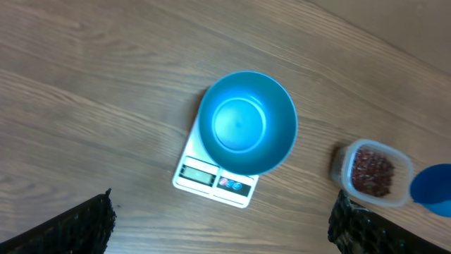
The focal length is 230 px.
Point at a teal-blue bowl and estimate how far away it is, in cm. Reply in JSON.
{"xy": [248, 116], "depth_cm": 43.9}
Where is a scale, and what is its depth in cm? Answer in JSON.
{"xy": [201, 178], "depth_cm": 42.8}
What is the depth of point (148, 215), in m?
0.417
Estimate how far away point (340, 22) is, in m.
0.546
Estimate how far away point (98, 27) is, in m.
0.412
